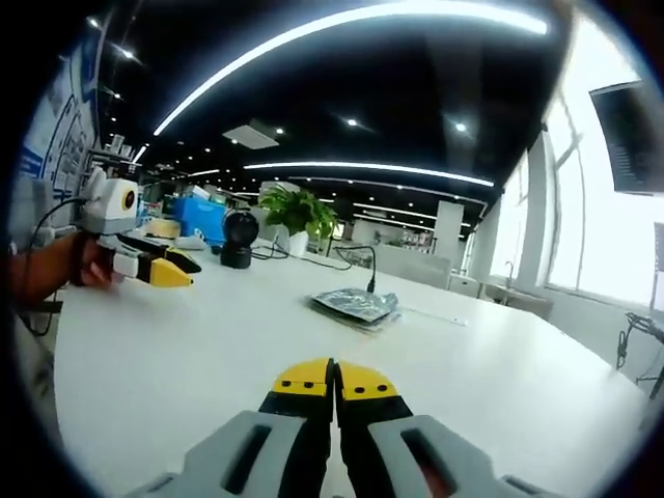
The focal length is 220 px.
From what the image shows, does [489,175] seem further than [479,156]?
Yes

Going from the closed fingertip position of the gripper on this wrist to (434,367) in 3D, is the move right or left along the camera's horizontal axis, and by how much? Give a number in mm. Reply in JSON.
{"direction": "right", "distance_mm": 99}

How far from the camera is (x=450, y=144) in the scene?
287.2 cm

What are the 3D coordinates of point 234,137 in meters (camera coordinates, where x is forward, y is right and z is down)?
(3.620, -2.213, -2.414)

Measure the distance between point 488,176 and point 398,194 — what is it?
7.348 ft

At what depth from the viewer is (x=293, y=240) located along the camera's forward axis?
981mm

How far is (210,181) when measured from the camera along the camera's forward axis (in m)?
5.38

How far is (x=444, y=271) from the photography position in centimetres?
108.0

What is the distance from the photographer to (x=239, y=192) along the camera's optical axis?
521.3cm

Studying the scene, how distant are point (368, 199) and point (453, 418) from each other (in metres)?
5.32

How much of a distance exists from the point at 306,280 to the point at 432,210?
5.36m

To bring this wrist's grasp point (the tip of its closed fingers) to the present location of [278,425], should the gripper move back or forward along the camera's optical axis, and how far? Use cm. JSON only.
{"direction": "back", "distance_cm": 7.8}

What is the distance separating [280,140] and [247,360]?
4700 mm

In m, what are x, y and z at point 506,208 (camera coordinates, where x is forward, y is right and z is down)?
(3.056, 2.906, -0.848)

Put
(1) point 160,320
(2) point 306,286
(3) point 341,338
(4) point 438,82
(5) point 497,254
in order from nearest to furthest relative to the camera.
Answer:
(1) point 160,320 → (3) point 341,338 → (2) point 306,286 → (4) point 438,82 → (5) point 497,254

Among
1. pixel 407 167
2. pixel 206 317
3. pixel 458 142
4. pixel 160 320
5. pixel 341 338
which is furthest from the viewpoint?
pixel 407 167

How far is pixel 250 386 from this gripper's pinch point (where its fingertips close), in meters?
0.10

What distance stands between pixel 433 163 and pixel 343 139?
170.6 cm

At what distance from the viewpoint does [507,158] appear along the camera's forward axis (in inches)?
99.96

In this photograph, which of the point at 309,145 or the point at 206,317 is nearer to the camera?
the point at 206,317

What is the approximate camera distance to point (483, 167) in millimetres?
3103

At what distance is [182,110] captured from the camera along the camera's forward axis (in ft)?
8.48

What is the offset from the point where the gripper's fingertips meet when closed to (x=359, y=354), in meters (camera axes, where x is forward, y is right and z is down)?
(0.110, 0.007, 0.059)

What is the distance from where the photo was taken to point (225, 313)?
250mm

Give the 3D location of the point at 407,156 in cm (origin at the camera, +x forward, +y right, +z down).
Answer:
(364.7, 117.7, -183.6)

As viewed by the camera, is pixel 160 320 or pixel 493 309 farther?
pixel 493 309

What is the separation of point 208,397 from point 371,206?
17.088ft
